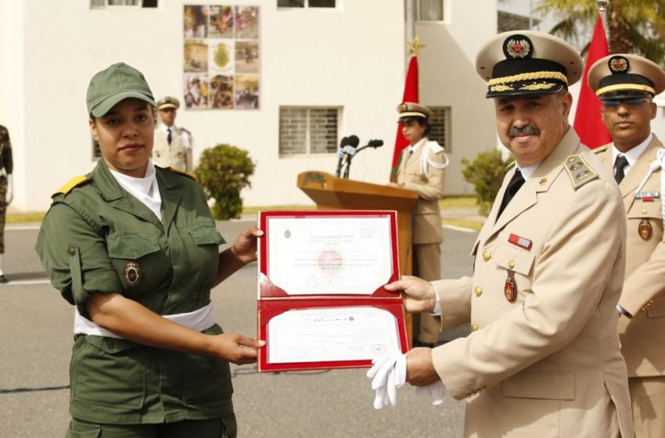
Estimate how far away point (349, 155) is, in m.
8.344
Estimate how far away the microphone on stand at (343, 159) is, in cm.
842.2
